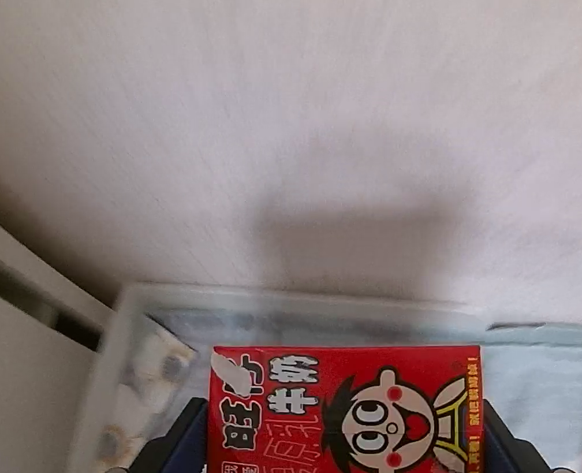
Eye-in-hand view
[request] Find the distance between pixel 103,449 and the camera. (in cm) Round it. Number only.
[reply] 25
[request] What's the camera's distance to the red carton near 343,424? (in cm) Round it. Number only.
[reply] 9
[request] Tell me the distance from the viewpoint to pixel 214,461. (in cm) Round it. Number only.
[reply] 9
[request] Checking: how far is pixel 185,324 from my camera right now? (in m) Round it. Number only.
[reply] 0.32
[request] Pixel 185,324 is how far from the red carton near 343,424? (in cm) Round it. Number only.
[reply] 26
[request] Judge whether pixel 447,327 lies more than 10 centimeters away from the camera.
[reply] Yes.
